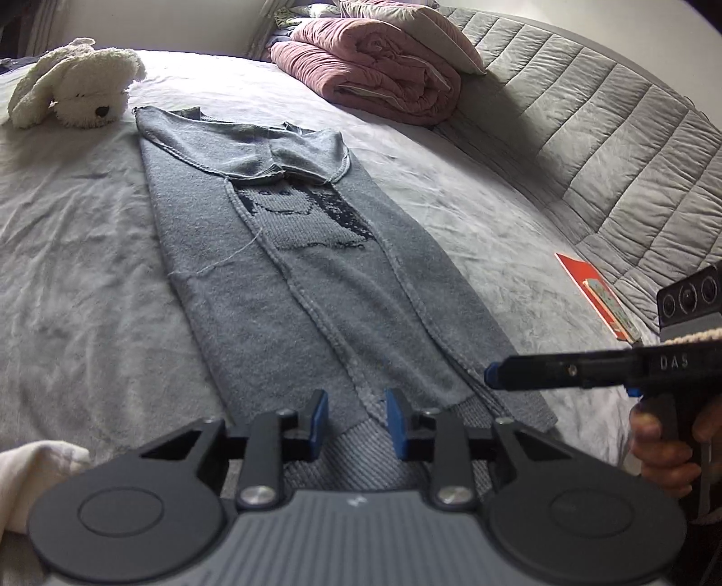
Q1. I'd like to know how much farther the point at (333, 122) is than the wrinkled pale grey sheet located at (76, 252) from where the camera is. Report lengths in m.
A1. Something like 0.451 m.

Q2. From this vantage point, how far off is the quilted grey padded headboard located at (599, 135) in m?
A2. That's 0.661 m.

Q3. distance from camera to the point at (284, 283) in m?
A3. Looks like 0.228 m.

